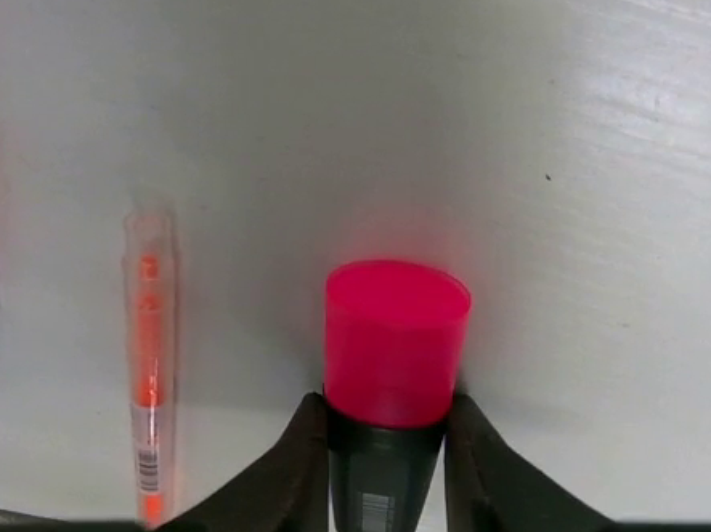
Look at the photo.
ok so pixel (68, 90) and pixel (13, 419), which one is further away from the camera in this shot
Reply in plain English.
=> Of the two, pixel (68, 90) and pixel (13, 419), the farther is pixel (13, 419).
Report the depth value at the pink-capped black highlighter near (395, 342). (Unit: cm) Reply in plain English.
=> The depth of the pink-capped black highlighter near (395, 342) is 11.0 cm.
Report the depth value at pixel (642, 242). (Unit: cm) Reply in plain English.
=> From the viewpoint of this photo, pixel (642, 242) is 10.7 cm away.
Measure pixel (488, 48) to the pink-capped black highlighter near (395, 342), straight line. (Unit: cm) Reply in plain English.
=> Taking depth into account, pixel (488, 48) and the pink-capped black highlighter near (395, 342) are 5.0 cm apart.
Depth to pixel (255, 502), please. (Unit: cm) Reply in plain English.
=> The depth of pixel (255, 502) is 8.2 cm.
Looking at this photo, what's the depth of pixel (564, 92), in cm? Reply in plain English.
=> Pixel (564, 92) sits 9.1 cm from the camera.
what is distance of pixel (23, 100) to the camera
(Unit: cm) Reply in plain English.
=> The camera sees pixel (23, 100) at a depth of 10.6 cm.
Distance from pixel (255, 502) to pixel (23, 100), in cm? Reply in plain English.
=> Measured point to point, pixel (23, 100) and pixel (255, 502) are 7.3 cm apart.
